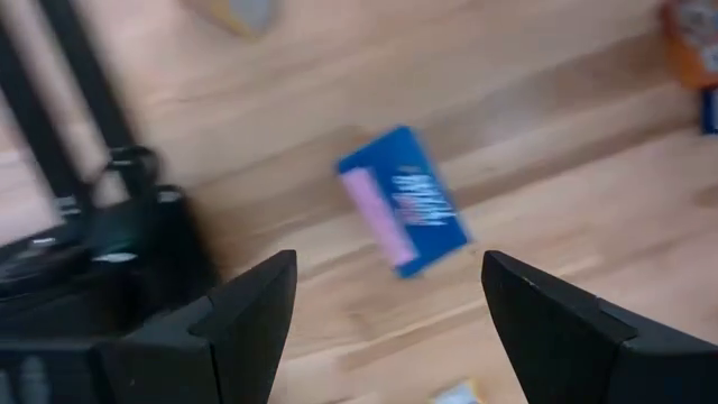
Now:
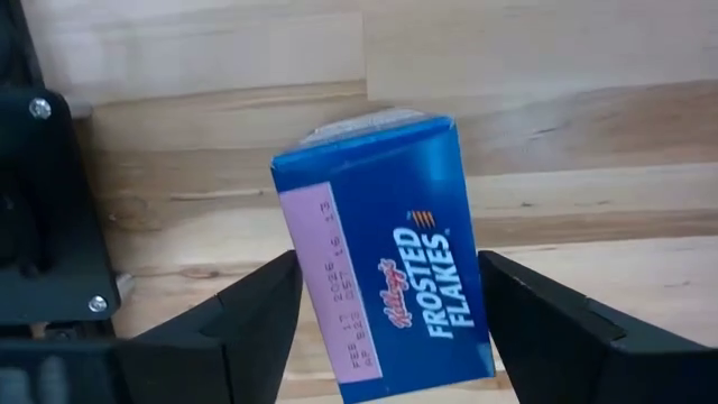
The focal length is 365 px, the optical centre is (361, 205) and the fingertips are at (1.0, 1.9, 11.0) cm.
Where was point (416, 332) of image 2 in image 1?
[429, 226]
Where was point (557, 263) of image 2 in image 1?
[522, 203]
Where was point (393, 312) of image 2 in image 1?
[410, 218]
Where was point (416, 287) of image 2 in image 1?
[422, 203]
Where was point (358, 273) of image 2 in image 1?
[390, 204]
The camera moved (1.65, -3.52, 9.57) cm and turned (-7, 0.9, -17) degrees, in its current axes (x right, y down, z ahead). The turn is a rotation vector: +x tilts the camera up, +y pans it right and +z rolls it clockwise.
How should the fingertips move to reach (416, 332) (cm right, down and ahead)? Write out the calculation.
In image 1: (429, 226)
Lens distortion: small
Corrected for the turn = (429, 226) rotated by (7, -0.9, 17) degrees = (420, 200)
Disparity in y = 200 − 332 = -132 px
Pixels from centre = 200 − 205 = -5 px
Depth = (focal length × move down − pixels from centre × move ahead) ÷ disparity = (365 × (-3.52) − (-5) × 9.57) ÷ (-132) = (-1284.8 − (-47.85)) ÷ (-132) = -1236.95 ÷ (-132) = 9.4 cm
Right of the camera = (x − centre x) × depth ÷ focal length = (416 − 361) × 9.4 ÷ 365 = 1.4 cm
Down from the camera = (y − centre y) × depth ÷ focal length = (332 − 205) × 9.4 ÷ 365 = 3.3 cm
Offset = (right, down, depth) − fingertips = (1.4, 3.3, 9.4) − (1.0, 1.9, 11.0) = (0.4, 1.4, -1.6) cm
Between the fingers? yes
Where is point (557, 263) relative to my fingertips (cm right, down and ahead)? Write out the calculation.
In image 1: (522, 203)
Lens distortion: small
Corrected for the turn = (522, 203) rotated by (7, -0.9, 17) degrees = (515, 205)
Disparity in y = 205 − 263 = -58 px
Pixels from centre = 205 − 205 = 0 px
Depth = (focal length × move down − pixels from centre × move ahead) ÷ disparity = (365 × (-3.52) − 0 × 9.57) ÷ (-58) = (-1284.8 − 0) ÷ (-58) = -1284.8 ÷ (-58) = 22.2 cm
Right of the camera = (x − centre x) × depth ÷ focal length = (557 − 361) × 22.2 ÷ 365 = 11.9 cm
Down from the camera = (y − centre y) × depth ÷ focal length = (263 − 205) × 22.2 ÷ 365 = 3.5 cm
Offset = (right, down, depth) − fingertips = (11.9, 3.5, 22.2) − (1.0, 1.9, 11.0) = (10.9, 1.6, 11.2) cm
Between the fingers? no
